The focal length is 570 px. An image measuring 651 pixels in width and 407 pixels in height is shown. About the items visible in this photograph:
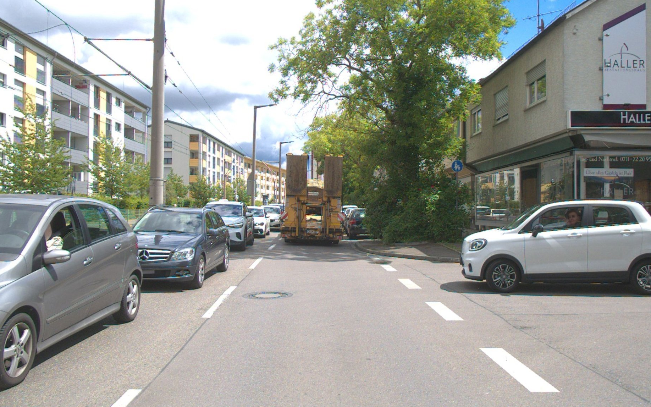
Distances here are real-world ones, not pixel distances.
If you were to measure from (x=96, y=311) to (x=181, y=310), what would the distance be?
232cm

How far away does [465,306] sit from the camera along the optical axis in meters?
8.96

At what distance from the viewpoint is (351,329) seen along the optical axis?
735cm

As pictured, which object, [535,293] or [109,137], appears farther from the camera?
[109,137]

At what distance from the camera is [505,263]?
33.2 ft

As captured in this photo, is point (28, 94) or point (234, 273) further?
point (28, 94)

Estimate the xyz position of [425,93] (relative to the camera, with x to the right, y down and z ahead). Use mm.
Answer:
(3706, -3904, 21222)

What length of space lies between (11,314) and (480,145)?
2347cm

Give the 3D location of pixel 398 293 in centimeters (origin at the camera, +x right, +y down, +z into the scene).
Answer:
(132, 154, 1036)

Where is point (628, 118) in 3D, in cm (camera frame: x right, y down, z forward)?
(874, -233, 1648)

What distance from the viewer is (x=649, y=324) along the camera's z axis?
7.36m

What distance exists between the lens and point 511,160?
72.7ft

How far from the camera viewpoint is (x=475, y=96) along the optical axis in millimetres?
26528

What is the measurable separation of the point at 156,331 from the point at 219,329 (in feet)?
2.56

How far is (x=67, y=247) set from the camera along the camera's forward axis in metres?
6.36

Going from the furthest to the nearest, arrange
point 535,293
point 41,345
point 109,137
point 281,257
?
point 109,137 → point 281,257 → point 535,293 → point 41,345

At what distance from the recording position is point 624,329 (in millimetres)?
7066

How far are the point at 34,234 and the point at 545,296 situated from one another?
793cm

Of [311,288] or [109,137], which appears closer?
[311,288]

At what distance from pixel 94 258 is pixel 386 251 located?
14198 millimetres

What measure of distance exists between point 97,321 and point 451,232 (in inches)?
619

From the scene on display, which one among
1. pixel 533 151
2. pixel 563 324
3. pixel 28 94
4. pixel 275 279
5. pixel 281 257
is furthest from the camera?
pixel 28 94

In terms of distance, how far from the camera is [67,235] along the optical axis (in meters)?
6.44
